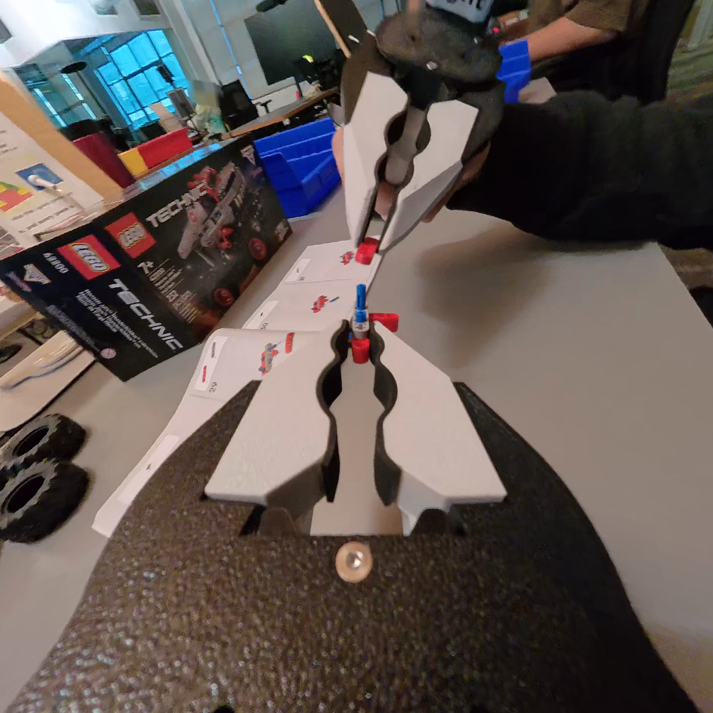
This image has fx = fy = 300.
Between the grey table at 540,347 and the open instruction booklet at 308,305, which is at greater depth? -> the open instruction booklet
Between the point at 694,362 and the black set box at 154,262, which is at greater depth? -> the black set box at 154,262
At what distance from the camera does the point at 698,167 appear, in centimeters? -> ~21.1 cm
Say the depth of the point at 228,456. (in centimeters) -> ~7.2 cm
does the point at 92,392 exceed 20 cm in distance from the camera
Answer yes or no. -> yes
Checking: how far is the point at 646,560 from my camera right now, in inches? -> ~4.8 in
